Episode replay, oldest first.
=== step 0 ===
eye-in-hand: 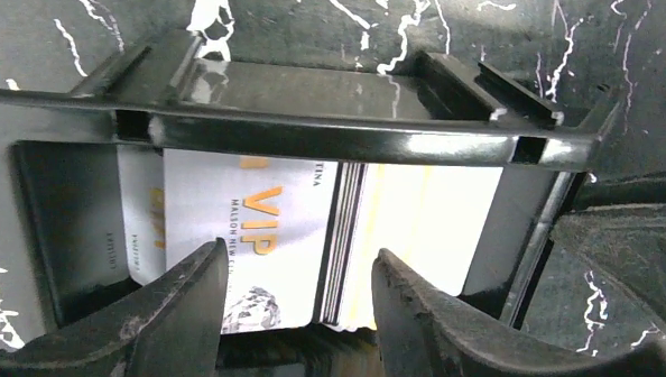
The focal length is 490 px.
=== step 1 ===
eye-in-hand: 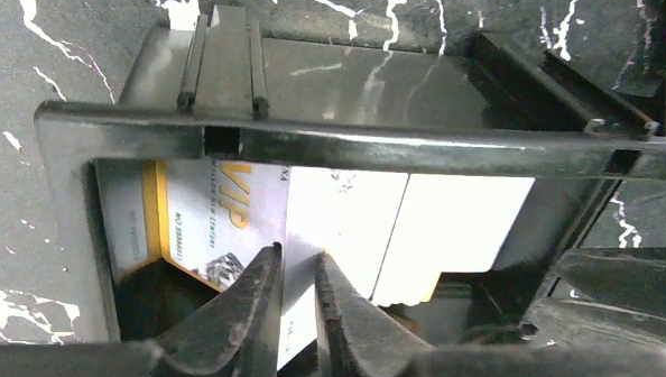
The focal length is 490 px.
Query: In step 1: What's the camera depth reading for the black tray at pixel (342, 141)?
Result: Somewhere near 93 millimeters.
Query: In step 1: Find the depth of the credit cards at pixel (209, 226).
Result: Looks like 161 millimeters.
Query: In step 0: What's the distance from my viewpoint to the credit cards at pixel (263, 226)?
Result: I'd estimate 160 millimeters.
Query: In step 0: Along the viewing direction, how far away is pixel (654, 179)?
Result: I'd say 173 millimeters.
